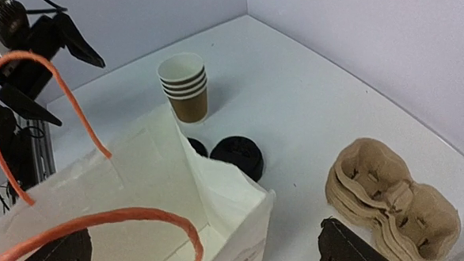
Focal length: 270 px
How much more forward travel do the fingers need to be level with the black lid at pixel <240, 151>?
0.305m
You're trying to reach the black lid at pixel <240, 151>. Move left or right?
right
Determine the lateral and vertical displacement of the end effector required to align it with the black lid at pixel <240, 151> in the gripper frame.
right: 0.062m and down: 0.185m
